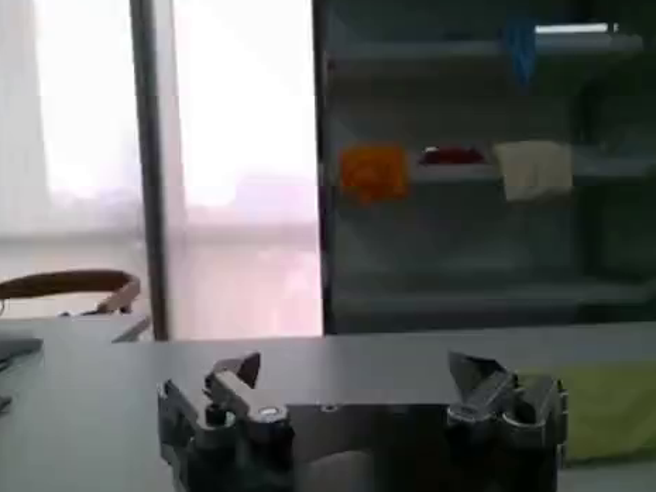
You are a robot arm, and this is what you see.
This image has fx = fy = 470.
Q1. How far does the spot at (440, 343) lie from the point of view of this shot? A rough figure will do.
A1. 0.7 m

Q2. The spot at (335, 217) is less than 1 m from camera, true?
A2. nope

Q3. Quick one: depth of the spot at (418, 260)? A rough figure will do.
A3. 1.7 m

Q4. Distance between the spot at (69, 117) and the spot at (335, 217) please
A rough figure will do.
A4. 1.2 m

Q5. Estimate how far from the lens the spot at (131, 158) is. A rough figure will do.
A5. 1.9 m

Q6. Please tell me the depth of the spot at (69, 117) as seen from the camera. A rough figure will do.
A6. 1.9 m

